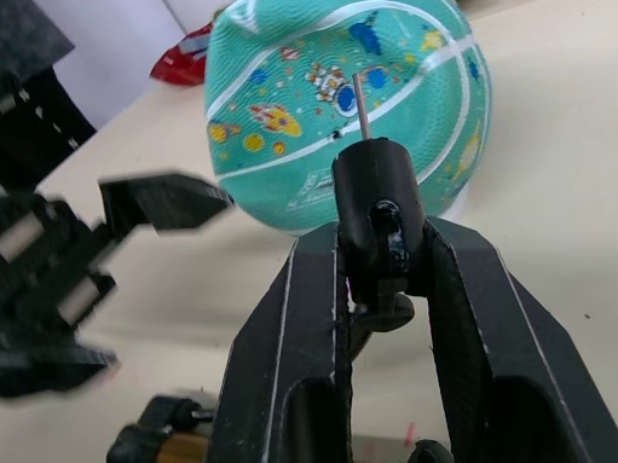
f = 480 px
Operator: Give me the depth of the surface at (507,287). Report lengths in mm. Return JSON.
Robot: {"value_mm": 70}
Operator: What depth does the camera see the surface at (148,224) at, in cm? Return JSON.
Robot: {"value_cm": 23.1}
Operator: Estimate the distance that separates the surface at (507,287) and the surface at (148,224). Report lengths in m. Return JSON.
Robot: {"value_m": 0.193}
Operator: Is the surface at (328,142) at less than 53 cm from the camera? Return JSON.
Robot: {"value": true}
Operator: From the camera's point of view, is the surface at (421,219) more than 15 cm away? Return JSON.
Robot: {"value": false}
